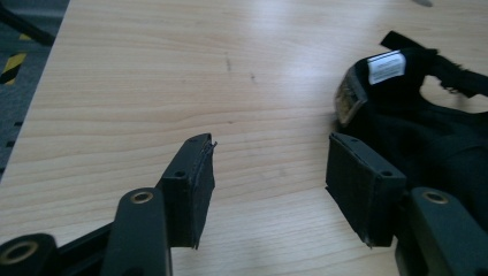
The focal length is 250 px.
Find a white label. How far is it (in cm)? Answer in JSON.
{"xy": [387, 63], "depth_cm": 17.5}
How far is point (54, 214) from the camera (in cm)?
13.1
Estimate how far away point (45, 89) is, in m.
0.178
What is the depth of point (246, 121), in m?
0.196
